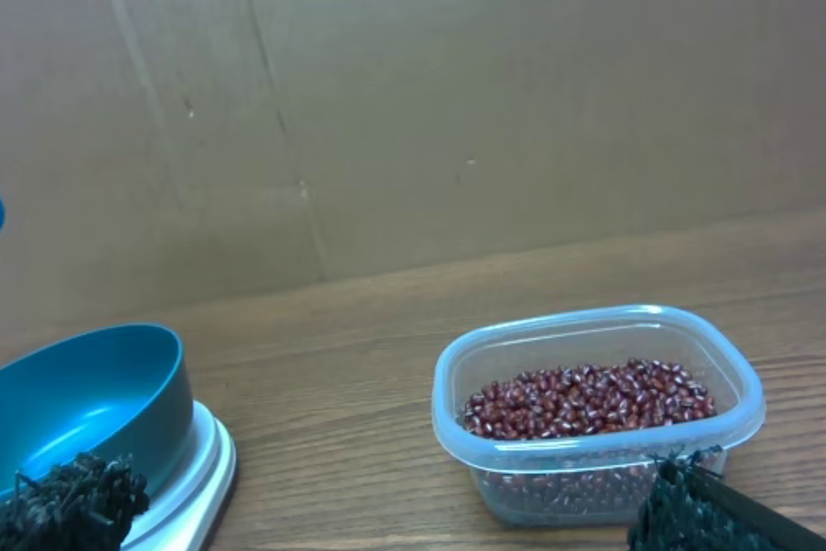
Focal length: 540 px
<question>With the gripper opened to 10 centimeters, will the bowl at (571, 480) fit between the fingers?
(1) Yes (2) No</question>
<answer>2</answer>
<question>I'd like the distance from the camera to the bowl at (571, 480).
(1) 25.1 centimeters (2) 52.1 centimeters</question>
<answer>1</answer>
